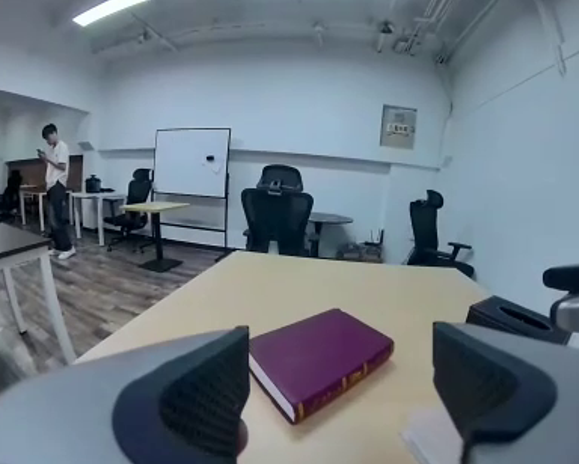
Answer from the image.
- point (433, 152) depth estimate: 94.7in
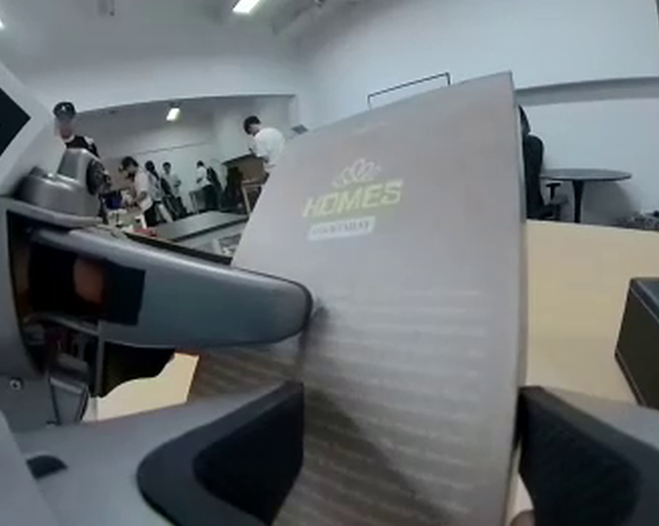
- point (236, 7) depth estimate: 106.7in
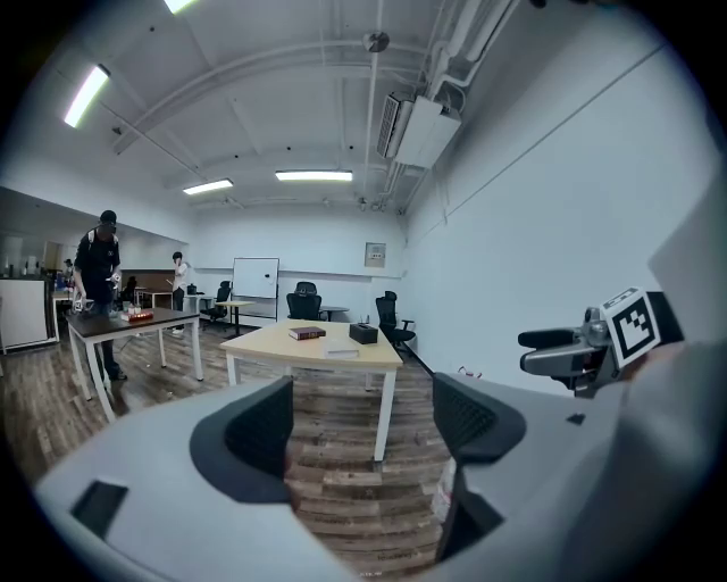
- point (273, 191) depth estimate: 126.5in
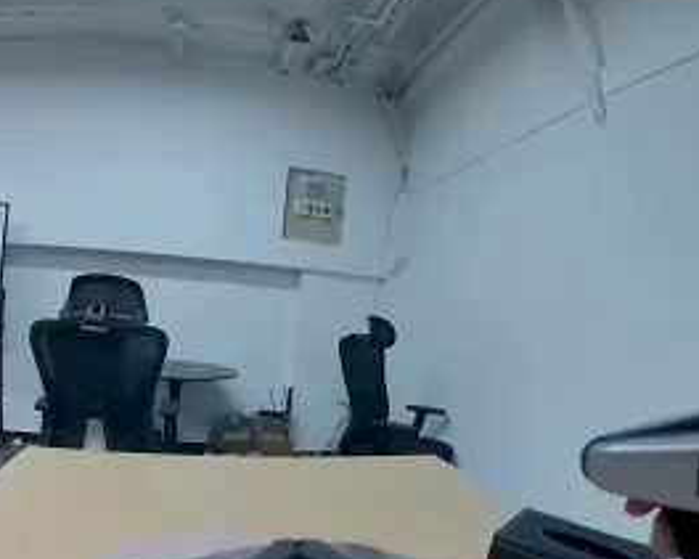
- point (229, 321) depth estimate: 109.4in
